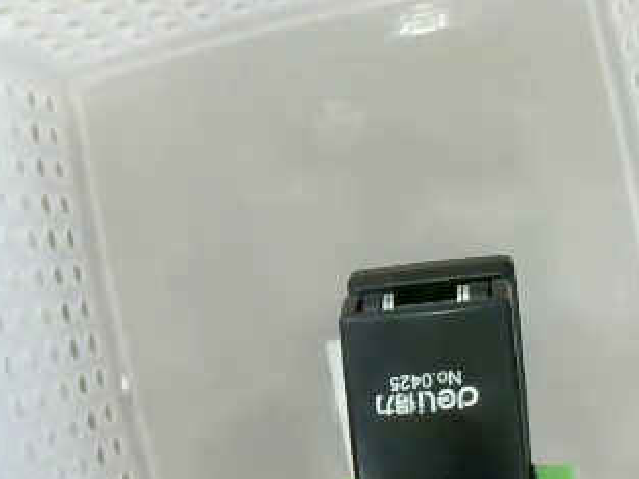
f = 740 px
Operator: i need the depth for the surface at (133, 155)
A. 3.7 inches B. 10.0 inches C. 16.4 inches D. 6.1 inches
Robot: B
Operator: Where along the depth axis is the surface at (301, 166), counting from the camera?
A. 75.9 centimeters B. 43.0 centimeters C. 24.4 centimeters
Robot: C
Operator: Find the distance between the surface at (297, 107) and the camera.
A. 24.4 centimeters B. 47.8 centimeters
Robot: A
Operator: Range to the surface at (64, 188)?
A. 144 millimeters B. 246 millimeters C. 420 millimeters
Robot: B
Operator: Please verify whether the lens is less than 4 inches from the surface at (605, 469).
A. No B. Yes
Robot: A
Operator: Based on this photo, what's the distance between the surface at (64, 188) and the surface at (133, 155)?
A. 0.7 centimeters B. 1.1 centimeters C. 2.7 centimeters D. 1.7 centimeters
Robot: C
